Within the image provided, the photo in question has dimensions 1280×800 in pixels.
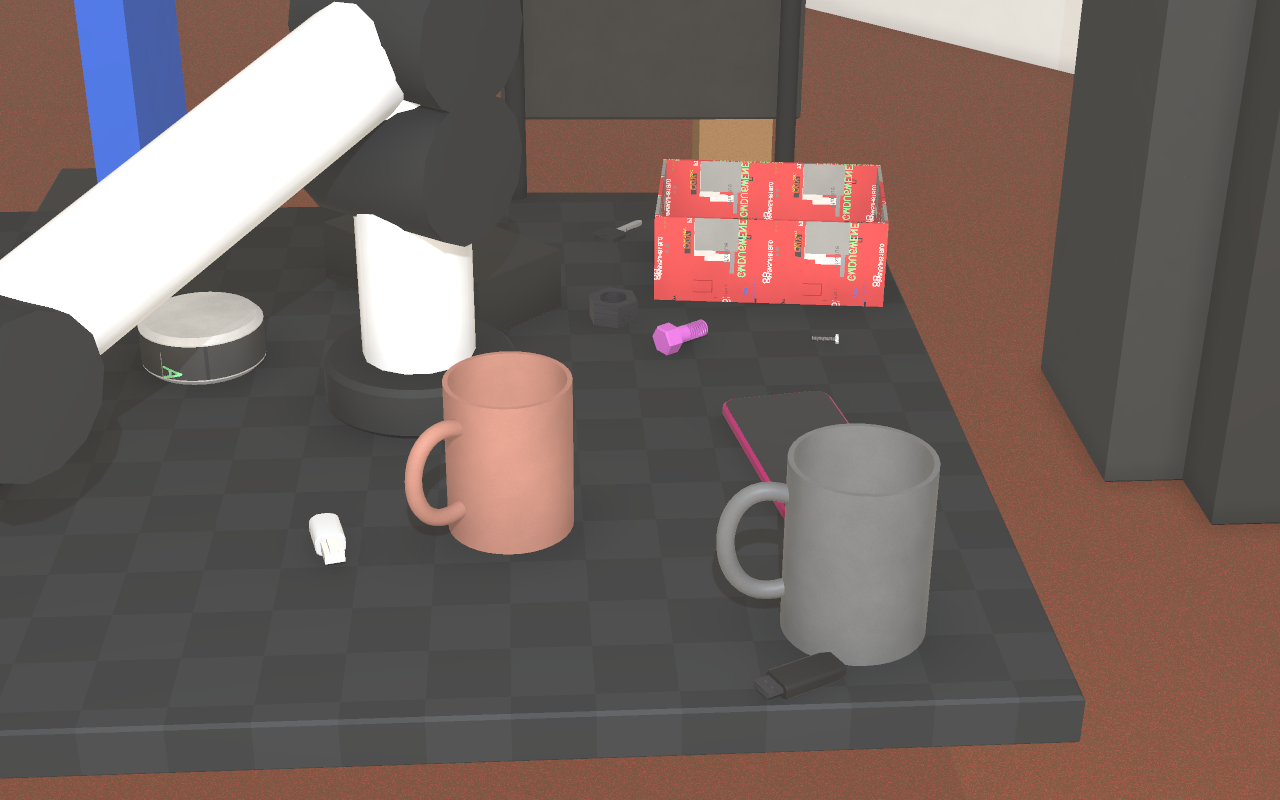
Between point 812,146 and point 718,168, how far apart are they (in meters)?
2.831

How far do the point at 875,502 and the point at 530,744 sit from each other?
0.215 meters

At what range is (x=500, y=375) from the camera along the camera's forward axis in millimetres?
1135

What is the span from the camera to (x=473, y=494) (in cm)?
109.6

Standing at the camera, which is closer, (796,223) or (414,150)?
(414,150)

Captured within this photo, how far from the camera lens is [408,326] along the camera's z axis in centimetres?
122.2

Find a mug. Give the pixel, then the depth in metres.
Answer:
(502, 453), 1.078 metres

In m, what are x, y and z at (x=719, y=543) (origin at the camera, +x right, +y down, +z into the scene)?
(0.042, 0.076, 1.013)

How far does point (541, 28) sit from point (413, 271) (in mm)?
1481

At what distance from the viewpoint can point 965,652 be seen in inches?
40.27

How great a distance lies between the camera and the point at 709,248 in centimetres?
140.9

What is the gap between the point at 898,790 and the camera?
7.465ft

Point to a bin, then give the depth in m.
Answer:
(770, 245), 1.405 m

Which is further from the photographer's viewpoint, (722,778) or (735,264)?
(722,778)

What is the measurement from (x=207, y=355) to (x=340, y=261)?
184 mm

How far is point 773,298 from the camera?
4.673ft

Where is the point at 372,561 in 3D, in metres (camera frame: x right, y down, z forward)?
(-0.154, 0.093, 1.100)

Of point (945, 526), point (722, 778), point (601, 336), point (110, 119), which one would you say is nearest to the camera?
point (945, 526)

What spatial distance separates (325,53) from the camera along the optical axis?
3.649 ft
